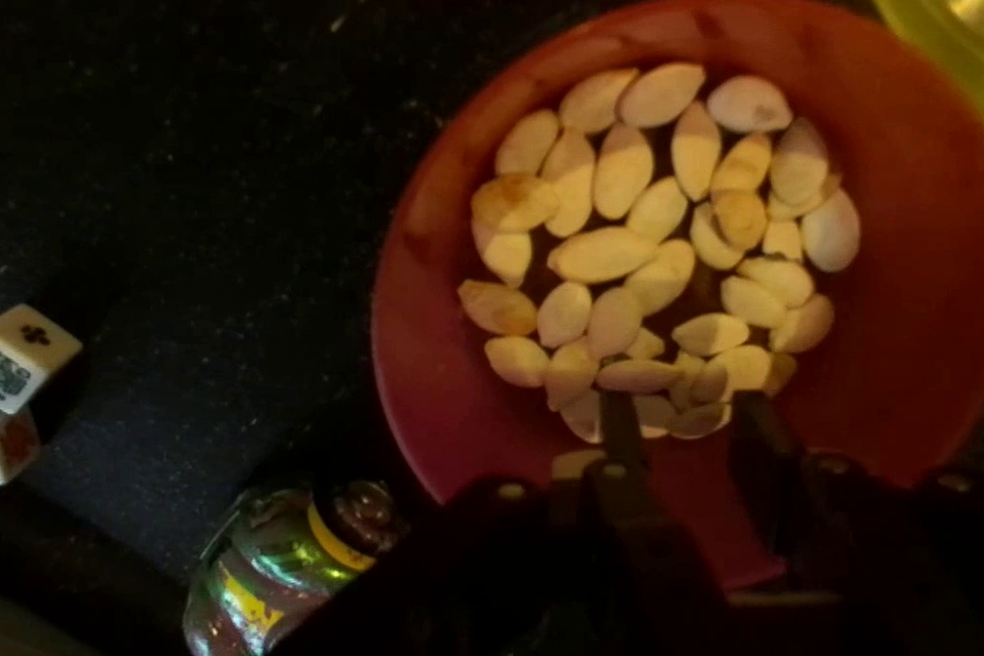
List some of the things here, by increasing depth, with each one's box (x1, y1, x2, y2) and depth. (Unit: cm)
- pumpkin seed: [618, 62, 706, 128], 14.5 cm
- pumpkin seed: [559, 68, 639, 135], 14.5 cm
- pumpkin seed: [708, 75, 793, 134], 14.7 cm
- pumpkin seed: [495, 109, 561, 176], 14.7 cm
- pumpkin seed: [472, 174, 559, 231], 14.8 cm
- pumpkin seed: [541, 129, 595, 238], 15.0 cm
- pumpkin seed: [671, 102, 723, 202], 15.1 cm
- pumpkin seed: [548, 226, 657, 284], 15.9 cm
- pumpkin seed: [458, 280, 537, 336], 16.1 cm
- pumpkin seed: [537, 281, 593, 348], 16.4 cm
- pumpkin seed: [624, 239, 696, 316], 16.5 cm
- pumpkin seed: [587, 287, 642, 359], 16.6 cm
- pumpkin seed: [484, 336, 550, 389], 16.8 cm
- pumpkin seed: [672, 313, 751, 357], 17.1 cm
- pumpkin seed: [770, 294, 835, 353], 17.2 cm
- pumpkin seed: [595, 359, 682, 394], 17.3 cm

